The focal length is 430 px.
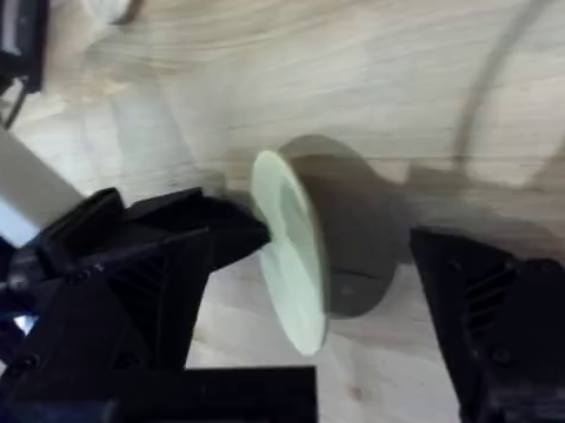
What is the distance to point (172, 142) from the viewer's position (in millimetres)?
341

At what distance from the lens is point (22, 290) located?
0.876 ft

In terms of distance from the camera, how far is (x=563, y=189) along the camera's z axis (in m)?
0.162

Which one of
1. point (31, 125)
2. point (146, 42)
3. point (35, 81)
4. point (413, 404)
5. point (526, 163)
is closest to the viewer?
point (526, 163)

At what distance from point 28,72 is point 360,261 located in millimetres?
420

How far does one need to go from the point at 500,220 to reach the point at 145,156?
0.290m

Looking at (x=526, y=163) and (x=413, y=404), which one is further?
(x=413, y=404)

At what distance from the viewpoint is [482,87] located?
0.173 meters

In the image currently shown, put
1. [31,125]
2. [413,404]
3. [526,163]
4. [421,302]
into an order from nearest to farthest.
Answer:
[526,163] → [421,302] → [413,404] → [31,125]

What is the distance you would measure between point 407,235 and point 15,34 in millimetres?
438

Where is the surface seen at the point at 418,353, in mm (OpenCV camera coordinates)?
(74, 77, 231)

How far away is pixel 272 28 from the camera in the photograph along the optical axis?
0.241 meters

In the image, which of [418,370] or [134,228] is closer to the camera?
[418,370]

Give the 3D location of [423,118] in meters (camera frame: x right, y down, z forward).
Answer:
(0.065, -0.043, 0.194)

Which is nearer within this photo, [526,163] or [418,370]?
[526,163]

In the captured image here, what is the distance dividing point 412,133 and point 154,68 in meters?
0.217

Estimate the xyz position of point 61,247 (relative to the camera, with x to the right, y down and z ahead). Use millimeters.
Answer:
(-123, 20, 249)

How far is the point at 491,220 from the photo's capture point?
184mm

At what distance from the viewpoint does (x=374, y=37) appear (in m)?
0.199

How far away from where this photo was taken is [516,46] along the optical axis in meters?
0.160

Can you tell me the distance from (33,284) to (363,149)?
20.4 centimetres

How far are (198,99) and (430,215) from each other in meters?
0.183

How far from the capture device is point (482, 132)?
0.582 ft
